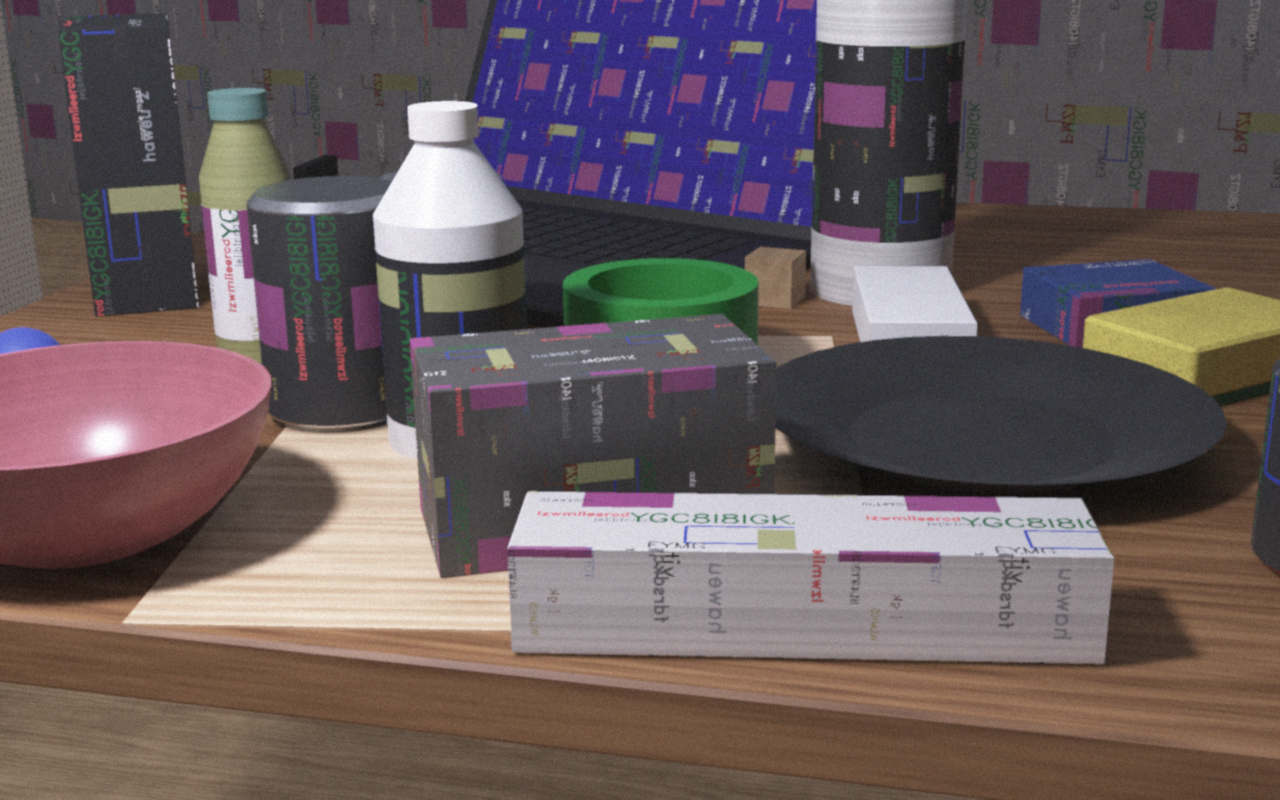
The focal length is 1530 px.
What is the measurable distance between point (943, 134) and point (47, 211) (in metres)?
4.376

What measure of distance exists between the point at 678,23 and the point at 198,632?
721 mm

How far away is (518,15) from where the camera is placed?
1220mm

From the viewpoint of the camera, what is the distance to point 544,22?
120.4cm

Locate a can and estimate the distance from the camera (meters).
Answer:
[319, 301], 0.700 meters

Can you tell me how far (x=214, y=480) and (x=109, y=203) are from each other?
39.8 cm

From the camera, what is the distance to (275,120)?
4.306 m

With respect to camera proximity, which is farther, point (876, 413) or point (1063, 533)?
point (876, 413)

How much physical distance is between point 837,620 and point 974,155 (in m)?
3.173

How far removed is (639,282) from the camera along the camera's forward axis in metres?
0.835

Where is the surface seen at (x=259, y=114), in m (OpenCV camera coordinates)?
(-0.199, -0.149, 0.801)

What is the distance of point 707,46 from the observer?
111.5cm

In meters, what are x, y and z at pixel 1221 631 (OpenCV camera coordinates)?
(0.199, 0.079, 0.526)

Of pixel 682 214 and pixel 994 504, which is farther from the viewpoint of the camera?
pixel 682 214

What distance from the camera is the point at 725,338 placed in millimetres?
604

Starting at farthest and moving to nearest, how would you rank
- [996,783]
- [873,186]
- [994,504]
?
[873,186], [994,504], [996,783]

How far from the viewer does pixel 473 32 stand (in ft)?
13.017

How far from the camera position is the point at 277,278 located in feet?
2.302
